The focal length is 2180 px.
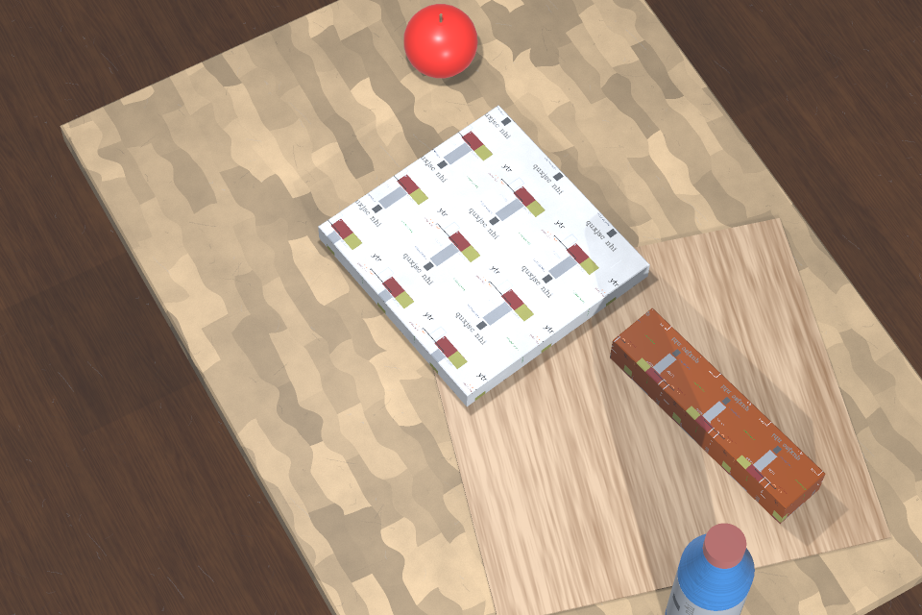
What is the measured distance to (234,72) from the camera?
6.358ft

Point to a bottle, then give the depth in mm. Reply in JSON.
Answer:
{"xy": [713, 575], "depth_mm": 1577}

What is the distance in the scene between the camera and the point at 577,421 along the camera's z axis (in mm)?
1784

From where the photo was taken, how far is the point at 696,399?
175.7 cm

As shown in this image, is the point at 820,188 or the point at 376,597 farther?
the point at 820,188

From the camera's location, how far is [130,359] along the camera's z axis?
255.7 centimetres

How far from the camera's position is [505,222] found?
1.843m

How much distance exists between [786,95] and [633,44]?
32.37 inches

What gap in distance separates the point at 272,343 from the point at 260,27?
1039 mm

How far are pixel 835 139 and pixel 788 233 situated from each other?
871mm

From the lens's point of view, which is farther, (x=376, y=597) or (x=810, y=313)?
(x=810, y=313)

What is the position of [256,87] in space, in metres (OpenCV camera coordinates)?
(-0.181, -0.194, 1.931)

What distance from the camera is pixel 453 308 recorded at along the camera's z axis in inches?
71.06

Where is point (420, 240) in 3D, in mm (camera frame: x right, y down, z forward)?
(-34, -56, 1834)

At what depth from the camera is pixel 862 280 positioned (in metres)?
2.620

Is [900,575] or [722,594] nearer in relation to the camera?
[722,594]

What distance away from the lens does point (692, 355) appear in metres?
1.775

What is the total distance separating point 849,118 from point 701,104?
842 millimetres
